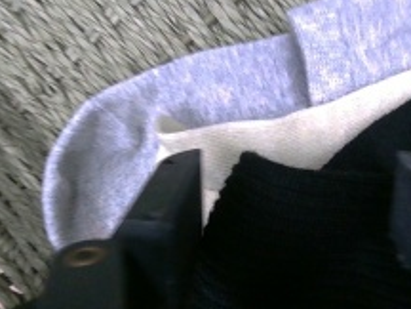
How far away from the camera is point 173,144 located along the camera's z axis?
0.343ft

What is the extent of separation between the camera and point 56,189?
0.423ft

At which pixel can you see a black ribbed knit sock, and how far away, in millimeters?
(335, 262), 85 millimeters

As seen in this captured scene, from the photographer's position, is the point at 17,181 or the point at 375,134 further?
the point at 17,181

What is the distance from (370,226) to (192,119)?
0.064 m

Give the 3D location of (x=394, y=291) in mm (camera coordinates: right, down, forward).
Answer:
(39, 28, 80)

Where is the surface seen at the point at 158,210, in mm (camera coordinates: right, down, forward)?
(-8, 10, 73)

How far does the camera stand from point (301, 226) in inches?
3.30

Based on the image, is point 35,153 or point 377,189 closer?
point 377,189

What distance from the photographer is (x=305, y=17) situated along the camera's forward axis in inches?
4.69

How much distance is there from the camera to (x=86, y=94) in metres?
0.153

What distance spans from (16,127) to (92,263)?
11.1 cm

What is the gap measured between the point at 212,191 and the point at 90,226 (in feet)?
0.179

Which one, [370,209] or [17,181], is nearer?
[370,209]

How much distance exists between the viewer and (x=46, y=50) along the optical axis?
0.502ft

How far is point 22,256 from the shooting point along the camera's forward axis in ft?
0.557

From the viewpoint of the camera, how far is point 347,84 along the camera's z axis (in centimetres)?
11.4

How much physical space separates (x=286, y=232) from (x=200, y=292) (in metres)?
0.022

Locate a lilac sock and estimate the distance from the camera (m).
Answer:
[259, 82], 0.125 m
